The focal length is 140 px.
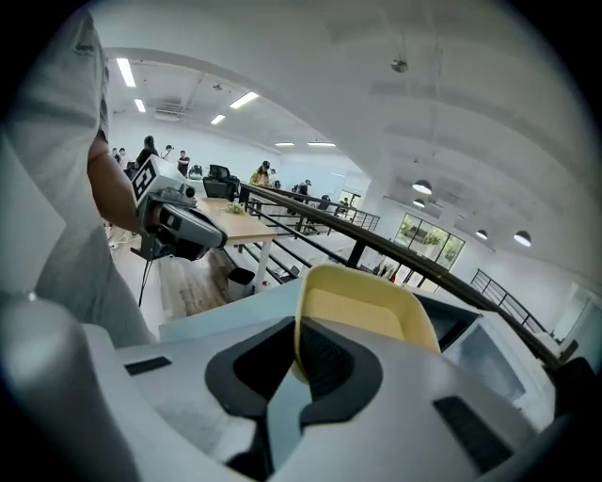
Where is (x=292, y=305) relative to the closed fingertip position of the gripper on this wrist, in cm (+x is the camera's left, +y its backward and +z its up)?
(2.4, -36.3, -16.3)

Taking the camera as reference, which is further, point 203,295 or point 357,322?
point 203,295

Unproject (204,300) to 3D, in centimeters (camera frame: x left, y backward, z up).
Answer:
(94.7, -118.2, -56.5)

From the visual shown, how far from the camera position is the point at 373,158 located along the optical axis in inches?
132.87

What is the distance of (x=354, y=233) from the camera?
0.781 m

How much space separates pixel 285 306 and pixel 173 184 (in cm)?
44.9

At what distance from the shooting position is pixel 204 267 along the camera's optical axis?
5.043 ft

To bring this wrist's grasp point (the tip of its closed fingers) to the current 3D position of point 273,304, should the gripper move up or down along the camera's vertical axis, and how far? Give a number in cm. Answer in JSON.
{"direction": "down", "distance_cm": 15.4}

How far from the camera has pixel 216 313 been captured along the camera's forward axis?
1.156ft

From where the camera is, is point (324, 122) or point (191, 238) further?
point (324, 122)

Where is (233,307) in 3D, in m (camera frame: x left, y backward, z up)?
(0.207, -0.392, -0.197)

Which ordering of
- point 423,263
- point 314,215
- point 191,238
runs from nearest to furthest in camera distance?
point 191,238
point 423,263
point 314,215

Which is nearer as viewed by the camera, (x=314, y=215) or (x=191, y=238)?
(x=191, y=238)

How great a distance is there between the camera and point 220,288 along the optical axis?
1381 millimetres

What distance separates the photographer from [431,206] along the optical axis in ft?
13.800

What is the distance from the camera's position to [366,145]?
2.854 metres

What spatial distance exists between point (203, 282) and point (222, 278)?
0.723ft

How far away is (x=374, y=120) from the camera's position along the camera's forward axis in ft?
7.815

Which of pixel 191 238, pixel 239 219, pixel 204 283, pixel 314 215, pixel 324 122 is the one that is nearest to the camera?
pixel 191 238

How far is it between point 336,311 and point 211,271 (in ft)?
5.918

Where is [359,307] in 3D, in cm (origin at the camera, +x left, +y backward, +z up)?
(-6.9, -15.1, -7.5)

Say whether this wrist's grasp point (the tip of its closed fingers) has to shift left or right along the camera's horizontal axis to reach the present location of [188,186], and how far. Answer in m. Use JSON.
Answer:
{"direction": "left", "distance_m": 0.187}

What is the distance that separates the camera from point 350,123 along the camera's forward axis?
2188mm

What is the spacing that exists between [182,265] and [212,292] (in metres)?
0.591

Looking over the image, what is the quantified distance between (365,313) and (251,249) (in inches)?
66.31

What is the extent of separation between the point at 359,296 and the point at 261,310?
0.361m

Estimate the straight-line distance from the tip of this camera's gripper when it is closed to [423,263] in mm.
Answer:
757
